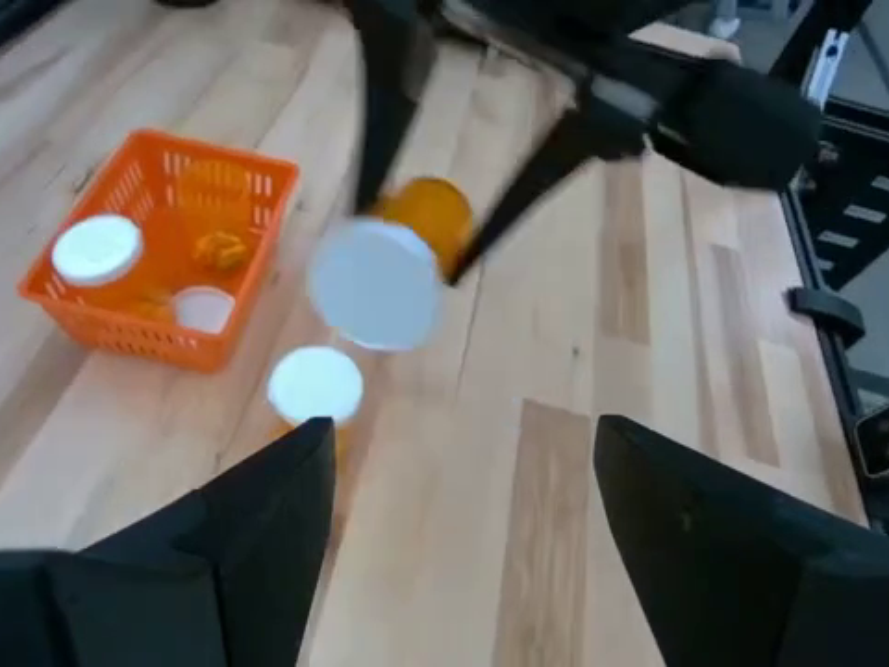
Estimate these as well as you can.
- Depth from the camera, the round white cap at <373, 284> as reference: is the basket at <173, 182> farther or closer?
[A] closer
[B] farther
- [B] farther
- Taking the basket at <173, 182> as the fixed target, in which direction, right or left, must the round white cap at <373, 284> travel within the frame?
[A] left
[B] right
- [A] left
- The round white cap at <373, 284> won't move. To reach it, does the basket at <173, 182> go up or down in the image?
[A] down
[B] up
- [A] down
- I need to know whether the round white cap at <373, 284> is too wide for fingers that open to 7 centimeters. Is it?
[A] Yes
[B] No
- [B] No
